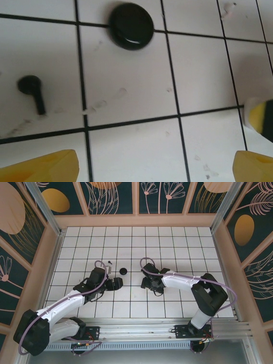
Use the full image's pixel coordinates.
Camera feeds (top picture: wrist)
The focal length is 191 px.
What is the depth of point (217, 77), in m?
0.252
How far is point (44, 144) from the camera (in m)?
0.151
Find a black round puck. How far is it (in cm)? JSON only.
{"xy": [131, 25], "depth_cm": 18.5}
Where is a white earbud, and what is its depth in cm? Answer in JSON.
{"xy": [228, 8], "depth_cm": 28.8}
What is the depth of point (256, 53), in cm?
30.2
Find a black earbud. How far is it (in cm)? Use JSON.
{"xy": [31, 92], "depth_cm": 14.6}
